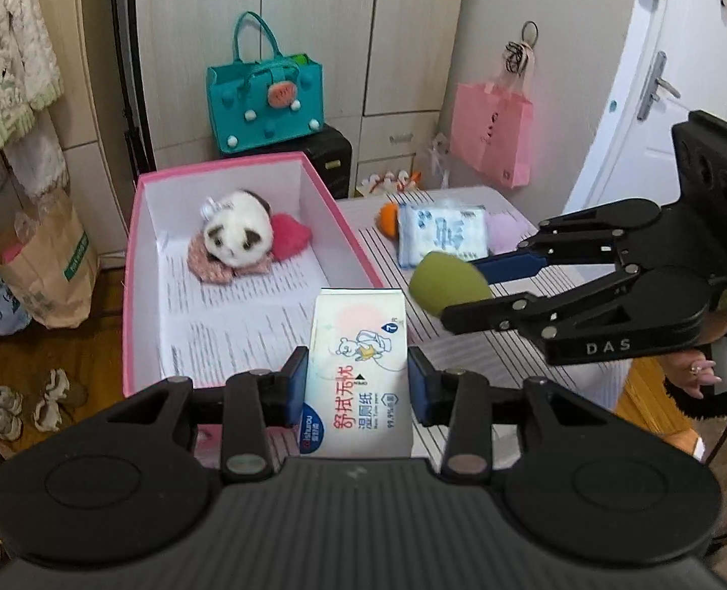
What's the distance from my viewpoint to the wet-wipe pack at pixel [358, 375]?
~5.8 inches
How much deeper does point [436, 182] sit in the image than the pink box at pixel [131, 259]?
~43.1 inches
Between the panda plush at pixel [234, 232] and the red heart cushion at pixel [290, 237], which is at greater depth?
the red heart cushion
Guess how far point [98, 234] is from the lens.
~43.1 inches
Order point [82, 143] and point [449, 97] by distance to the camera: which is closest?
point [82, 143]
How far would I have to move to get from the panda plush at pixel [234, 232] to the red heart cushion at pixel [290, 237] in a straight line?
~3.3 inches
